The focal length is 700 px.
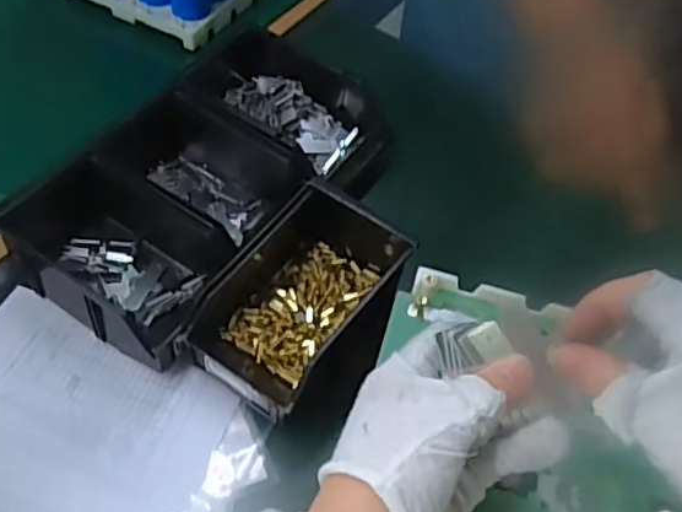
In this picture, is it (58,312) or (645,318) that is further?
(58,312)

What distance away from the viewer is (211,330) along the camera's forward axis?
0.54 meters

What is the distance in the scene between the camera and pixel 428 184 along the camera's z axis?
75.9 cm

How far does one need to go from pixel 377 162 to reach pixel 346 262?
0.396ft

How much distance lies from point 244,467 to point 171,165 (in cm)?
29.8

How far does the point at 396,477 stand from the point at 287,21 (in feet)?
1.88

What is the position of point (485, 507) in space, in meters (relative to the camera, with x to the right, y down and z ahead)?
(0.075, 0.131, 0.365)

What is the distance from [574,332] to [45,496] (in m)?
0.37

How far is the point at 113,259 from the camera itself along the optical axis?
1.945 feet

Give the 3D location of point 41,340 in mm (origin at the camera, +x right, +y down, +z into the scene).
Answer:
(-234, 66, 546)

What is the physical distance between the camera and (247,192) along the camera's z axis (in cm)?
66.2

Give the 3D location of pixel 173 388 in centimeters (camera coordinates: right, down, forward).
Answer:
(-12.8, 10.1, 53.5)

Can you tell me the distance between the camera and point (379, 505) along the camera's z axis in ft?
0.94

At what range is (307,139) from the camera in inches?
26.68

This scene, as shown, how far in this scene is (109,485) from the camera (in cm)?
49.0

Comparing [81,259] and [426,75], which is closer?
[81,259]

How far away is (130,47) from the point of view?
2.427ft

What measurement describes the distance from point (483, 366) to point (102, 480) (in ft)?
0.99

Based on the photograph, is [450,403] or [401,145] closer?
[450,403]

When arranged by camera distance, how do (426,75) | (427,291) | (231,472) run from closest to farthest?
(427,291) < (231,472) < (426,75)

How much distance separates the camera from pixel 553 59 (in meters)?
0.47

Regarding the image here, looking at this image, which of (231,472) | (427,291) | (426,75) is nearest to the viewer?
(427,291)

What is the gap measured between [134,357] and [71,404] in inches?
2.21
